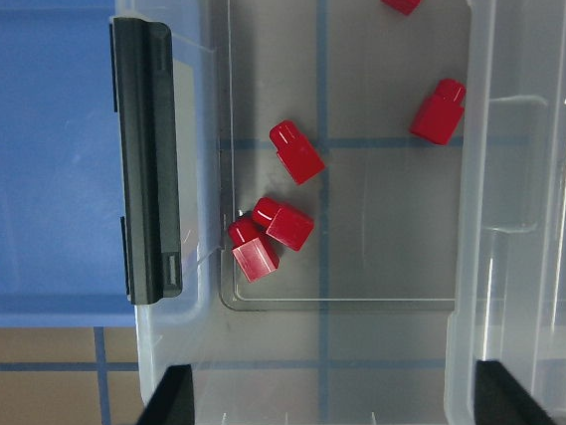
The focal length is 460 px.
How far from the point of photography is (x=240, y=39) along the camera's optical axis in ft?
1.434

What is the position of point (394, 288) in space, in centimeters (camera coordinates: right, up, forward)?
(11.6, -7.9, 47.7)

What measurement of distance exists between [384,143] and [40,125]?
33.9 cm

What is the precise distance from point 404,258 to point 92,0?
0.388 m

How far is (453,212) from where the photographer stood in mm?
461

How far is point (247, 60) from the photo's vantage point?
44.0 centimetres

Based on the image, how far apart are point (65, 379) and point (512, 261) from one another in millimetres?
492

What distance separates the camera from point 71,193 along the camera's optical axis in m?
0.470

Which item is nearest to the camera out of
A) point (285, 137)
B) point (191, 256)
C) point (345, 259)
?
point (191, 256)

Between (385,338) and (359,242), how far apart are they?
109 millimetres

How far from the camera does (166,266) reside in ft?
1.013

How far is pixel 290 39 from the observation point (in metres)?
0.436

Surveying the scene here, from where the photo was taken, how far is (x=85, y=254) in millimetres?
482

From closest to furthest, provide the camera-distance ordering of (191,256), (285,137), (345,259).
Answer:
(191,256) → (285,137) → (345,259)

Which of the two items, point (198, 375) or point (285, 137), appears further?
point (198, 375)

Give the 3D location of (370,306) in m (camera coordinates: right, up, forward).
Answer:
(0.092, -0.098, 0.482)

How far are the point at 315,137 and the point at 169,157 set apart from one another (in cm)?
19.2

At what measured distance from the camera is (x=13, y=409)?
0.519m

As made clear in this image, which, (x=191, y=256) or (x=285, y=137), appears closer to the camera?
(x=191, y=256)

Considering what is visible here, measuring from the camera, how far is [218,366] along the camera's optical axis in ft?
1.639

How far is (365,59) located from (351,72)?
0.058ft

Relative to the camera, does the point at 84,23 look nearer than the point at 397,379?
Yes

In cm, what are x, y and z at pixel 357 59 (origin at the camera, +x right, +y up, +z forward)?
(7.1, 14.6, 43.7)
